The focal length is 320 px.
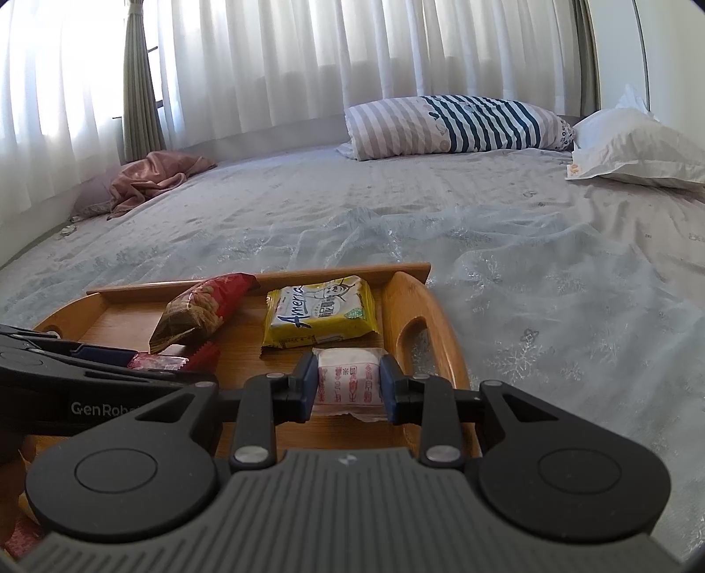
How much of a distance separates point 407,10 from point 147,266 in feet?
4.989

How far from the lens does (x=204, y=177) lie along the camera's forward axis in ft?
3.896

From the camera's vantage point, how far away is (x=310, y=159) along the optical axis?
113.2 cm

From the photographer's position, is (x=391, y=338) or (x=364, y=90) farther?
(x=364, y=90)

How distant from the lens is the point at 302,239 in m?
0.386

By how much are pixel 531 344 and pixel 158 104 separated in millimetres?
1891

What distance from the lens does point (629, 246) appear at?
28.8 cm

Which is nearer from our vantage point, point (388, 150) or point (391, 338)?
point (391, 338)

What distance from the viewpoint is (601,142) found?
601mm

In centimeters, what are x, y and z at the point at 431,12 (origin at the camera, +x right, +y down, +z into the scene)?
(38.3, -124.2, 111.1)

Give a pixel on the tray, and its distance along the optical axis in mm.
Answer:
[423,304], 198 mm

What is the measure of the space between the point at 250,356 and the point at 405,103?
1.154 m

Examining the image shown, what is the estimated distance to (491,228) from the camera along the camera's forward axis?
1.110 feet

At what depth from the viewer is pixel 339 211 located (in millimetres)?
489

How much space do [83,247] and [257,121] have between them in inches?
43.76

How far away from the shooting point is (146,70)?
1179mm

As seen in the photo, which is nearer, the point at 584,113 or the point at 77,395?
the point at 77,395

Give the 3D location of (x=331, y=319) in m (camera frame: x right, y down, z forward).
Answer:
(-0.011, 0.025, 0.208)
